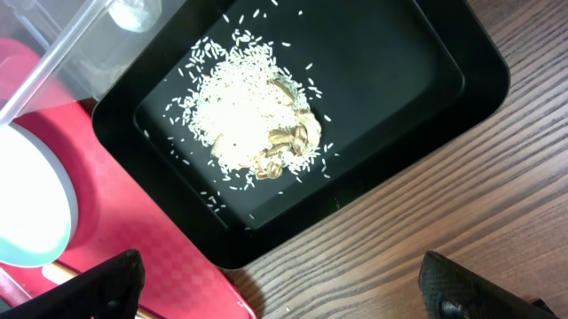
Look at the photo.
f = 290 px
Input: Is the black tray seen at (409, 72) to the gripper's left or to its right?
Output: right
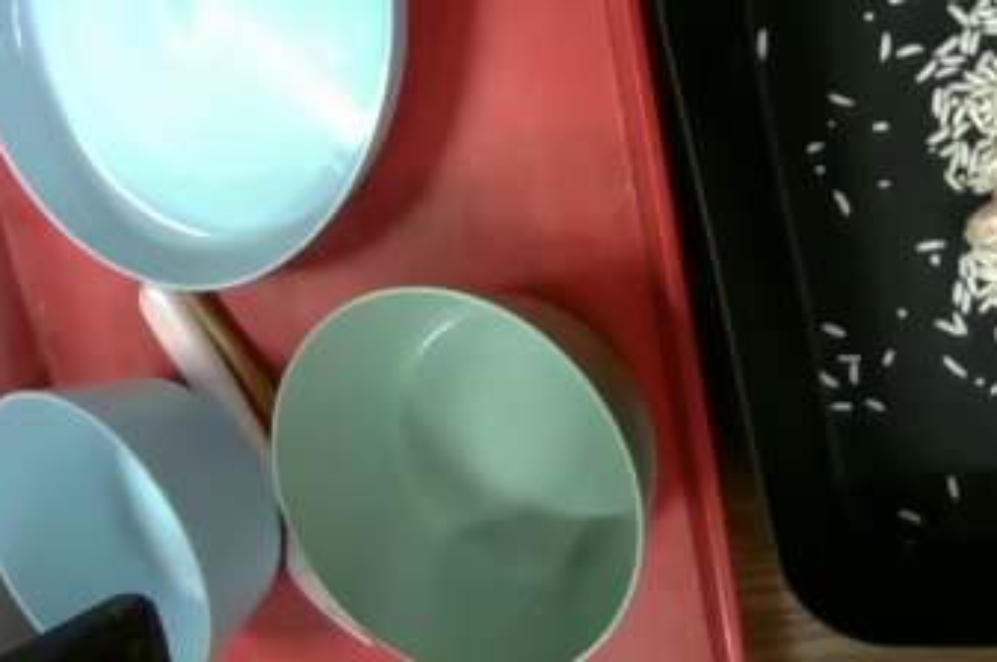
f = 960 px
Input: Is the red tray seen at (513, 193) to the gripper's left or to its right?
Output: left
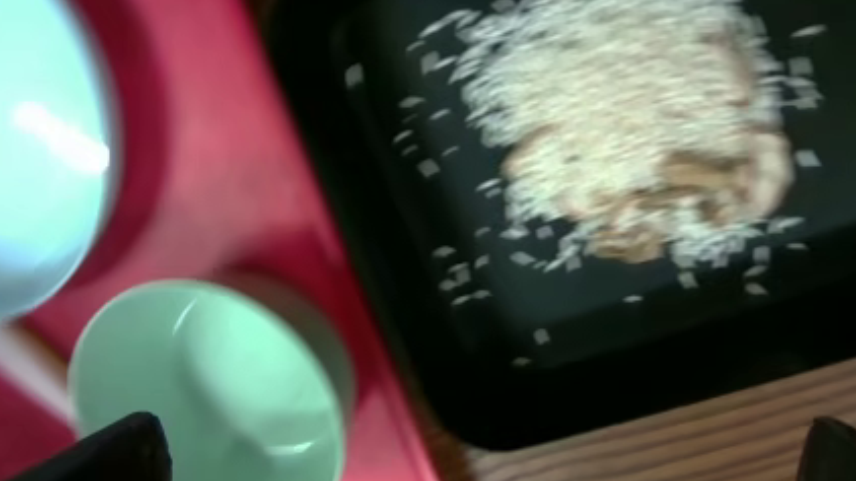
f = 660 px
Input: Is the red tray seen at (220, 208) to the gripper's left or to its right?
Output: left
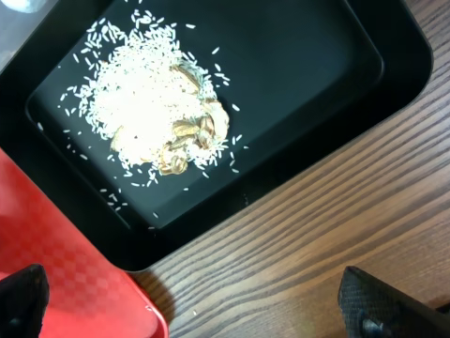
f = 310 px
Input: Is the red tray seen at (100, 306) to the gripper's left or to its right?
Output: left
